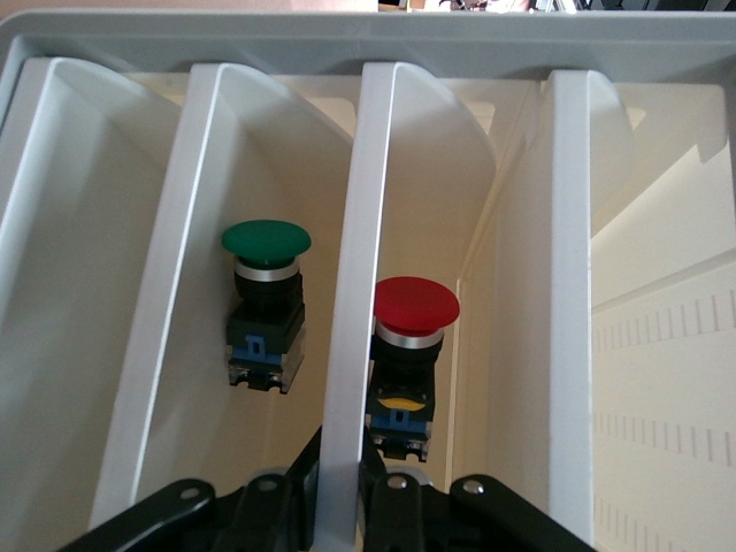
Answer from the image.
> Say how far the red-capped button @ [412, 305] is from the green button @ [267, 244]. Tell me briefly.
The red-capped button @ [412, 305] and the green button @ [267, 244] are 6.7 centimetres apart.
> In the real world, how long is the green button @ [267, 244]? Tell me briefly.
The span of the green button @ [267, 244] along its longest direction is 3.7 centimetres.
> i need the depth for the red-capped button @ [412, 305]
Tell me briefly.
Relative to the camera, the red-capped button @ [412, 305] sits at a depth of 17.5 centimetres.
